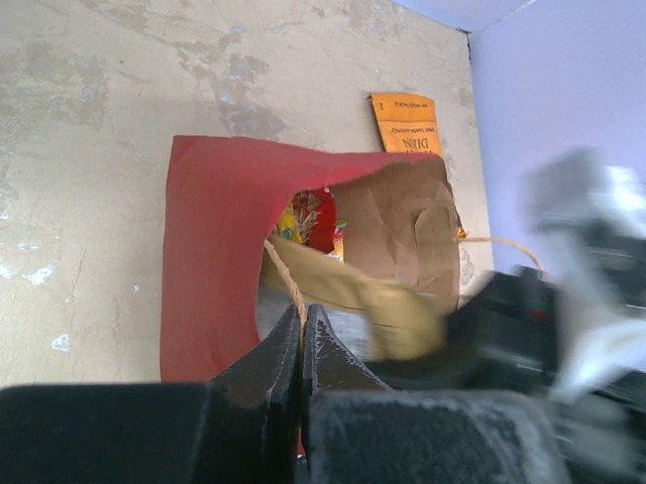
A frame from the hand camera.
Is it the case that the spot at column 491, row 355 lies farther from the camera than the spot at column 35, row 199?
nope
Please estimate how far the spot at column 491, row 355 lies from the spot at column 83, row 207. I need it in m. A rough figure will do.
0.42
the spot at column 504, row 244 further than 2 meters from cam
nope
Estimate how far the spot at column 143, row 120 lies from the spot at column 504, row 244 in the physical scene. I need it in m. A rough figure will do.
0.73
How far from the camera would you say the spot at column 143, row 120 is in m? A rough figure will do.
0.45
Where along the depth axis is the spot at column 83, row 207, counting from the camera in m? A rough figure will do.
0.41
Please report the distance between the lens and the spot at column 209, row 41. I need it in m. A rough figure will do.
0.50
